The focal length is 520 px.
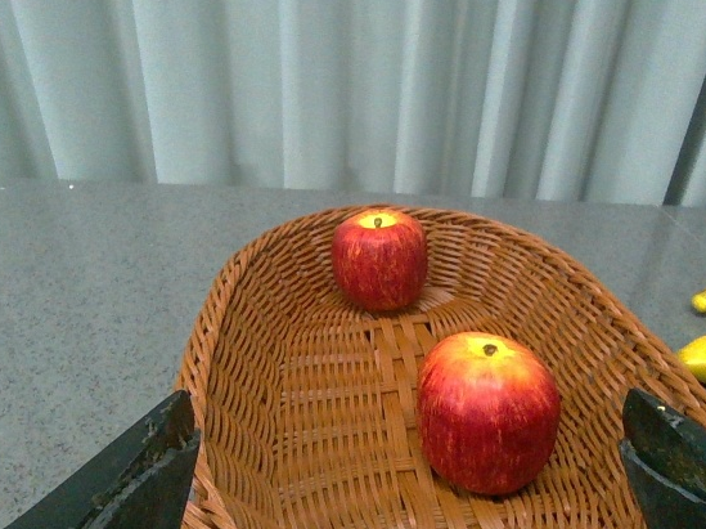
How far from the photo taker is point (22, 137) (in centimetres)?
69.3

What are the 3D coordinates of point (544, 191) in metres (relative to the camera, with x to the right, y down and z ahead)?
(0.246, -0.093, 0.661)

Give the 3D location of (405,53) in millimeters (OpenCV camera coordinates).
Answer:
(59, -237, 587)

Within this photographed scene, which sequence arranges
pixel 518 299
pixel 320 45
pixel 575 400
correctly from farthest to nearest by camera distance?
pixel 320 45
pixel 518 299
pixel 575 400

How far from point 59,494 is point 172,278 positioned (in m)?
0.399

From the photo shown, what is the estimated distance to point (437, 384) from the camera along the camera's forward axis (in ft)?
0.752

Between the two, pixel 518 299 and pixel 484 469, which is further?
pixel 518 299

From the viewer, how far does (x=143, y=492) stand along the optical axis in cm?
7.5

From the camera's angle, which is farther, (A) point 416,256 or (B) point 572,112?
(B) point 572,112

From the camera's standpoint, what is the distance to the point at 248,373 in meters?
0.281

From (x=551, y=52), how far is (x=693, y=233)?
10.37 inches

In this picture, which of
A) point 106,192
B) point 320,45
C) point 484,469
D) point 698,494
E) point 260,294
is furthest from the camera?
point 106,192

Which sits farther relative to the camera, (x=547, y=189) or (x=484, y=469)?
(x=547, y=189)

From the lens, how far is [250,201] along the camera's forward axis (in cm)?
61.9

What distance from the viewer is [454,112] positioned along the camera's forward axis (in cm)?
64.2

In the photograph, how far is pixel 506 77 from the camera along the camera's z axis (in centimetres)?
59.1

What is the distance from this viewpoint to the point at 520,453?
0.716 ft

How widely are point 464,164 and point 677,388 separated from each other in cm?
46.8

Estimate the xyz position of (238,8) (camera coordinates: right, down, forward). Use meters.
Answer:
(-0.133, -0.296, 0.607)

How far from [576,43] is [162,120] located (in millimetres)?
489

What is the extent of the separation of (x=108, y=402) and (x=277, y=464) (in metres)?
0.127

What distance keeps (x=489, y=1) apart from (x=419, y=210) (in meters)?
0.309

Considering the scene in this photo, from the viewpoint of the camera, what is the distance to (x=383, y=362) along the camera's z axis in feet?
1.085
